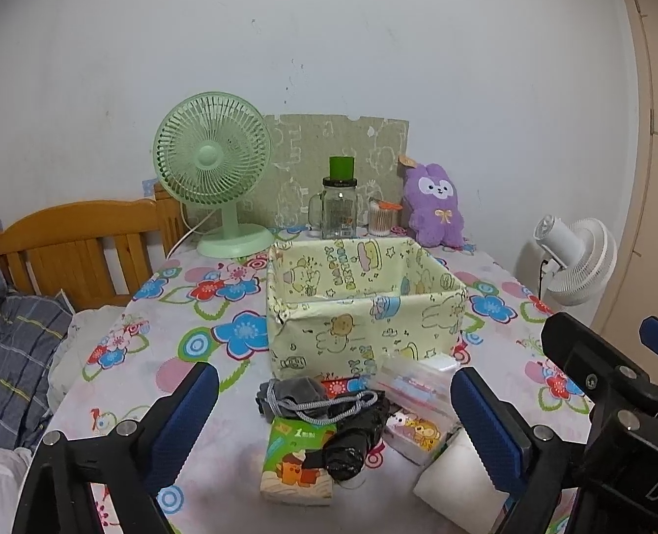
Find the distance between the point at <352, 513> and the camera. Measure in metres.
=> The depth is 0.166 m.
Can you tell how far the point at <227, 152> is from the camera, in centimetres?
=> Estimated at 46.0 cm.
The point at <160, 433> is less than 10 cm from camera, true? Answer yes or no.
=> Yes.
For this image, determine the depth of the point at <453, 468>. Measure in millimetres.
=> Roughly 176 mm from the viewpoint.
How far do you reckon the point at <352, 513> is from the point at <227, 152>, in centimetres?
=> It's about 50.8 cm.
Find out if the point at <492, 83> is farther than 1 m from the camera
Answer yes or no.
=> No.
